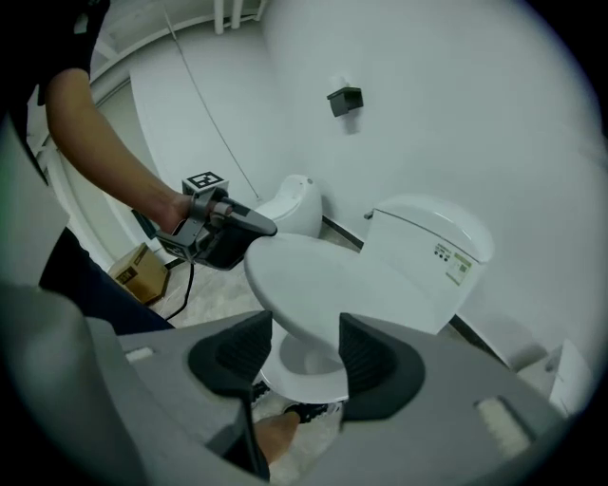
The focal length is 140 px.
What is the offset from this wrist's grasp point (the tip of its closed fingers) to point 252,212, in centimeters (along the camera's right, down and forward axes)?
(-8.4, -10.2, 12.4)

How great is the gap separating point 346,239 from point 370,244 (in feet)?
2.714

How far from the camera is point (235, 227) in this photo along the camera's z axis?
0.229m

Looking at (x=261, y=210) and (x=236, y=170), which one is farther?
(x=236, y=170)

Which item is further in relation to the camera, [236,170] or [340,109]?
[236,170]

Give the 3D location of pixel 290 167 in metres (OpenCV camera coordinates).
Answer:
(-0.198, -0.914, 1.652)

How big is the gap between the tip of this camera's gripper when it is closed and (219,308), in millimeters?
1180

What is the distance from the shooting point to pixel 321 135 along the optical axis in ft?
3.304

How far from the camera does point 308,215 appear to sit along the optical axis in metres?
1.165

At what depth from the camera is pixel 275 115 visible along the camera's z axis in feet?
4.232

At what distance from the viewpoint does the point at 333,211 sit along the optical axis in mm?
1386

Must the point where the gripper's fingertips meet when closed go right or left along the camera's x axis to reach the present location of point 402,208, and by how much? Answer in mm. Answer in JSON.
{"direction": "right", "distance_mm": 296}

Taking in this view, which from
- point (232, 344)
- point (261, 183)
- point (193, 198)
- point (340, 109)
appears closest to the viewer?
point (232, 344)

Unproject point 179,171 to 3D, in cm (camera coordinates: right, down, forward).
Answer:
(-142.4, -78.7, 119.7)

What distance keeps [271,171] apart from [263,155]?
0.210 m

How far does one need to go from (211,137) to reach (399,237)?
189.6cm

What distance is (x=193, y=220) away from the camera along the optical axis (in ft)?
0.598

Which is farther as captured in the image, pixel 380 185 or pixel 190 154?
pixel 190 154

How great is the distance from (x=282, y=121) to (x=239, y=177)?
0.822 meters

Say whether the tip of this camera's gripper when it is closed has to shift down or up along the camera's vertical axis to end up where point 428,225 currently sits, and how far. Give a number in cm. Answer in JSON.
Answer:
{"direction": "up", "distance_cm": 9.6}

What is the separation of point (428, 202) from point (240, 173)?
175.4cm

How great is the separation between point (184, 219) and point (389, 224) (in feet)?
1.738

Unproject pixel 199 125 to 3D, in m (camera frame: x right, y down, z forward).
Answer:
(-1.136, -1.240, 1.069)

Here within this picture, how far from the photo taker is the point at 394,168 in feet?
2.029

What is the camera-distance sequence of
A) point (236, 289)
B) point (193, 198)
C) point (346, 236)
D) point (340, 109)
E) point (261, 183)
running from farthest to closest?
point (261, 183), point (346, 236), point (236, 289), point (340, 109), point (193, 198)

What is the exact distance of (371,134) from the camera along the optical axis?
0.631 metres

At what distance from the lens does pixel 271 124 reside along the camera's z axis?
1.333 meters
